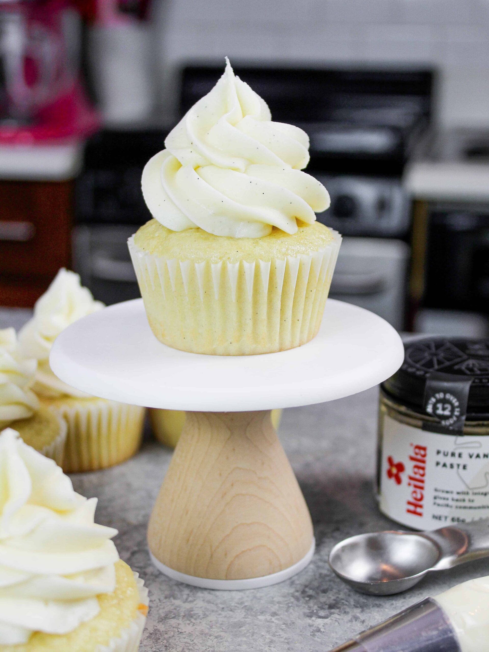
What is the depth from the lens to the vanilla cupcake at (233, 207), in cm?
42.6
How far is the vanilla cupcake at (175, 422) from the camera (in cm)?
50.2
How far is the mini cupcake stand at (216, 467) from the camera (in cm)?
42.6
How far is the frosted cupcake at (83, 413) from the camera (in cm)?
48.9
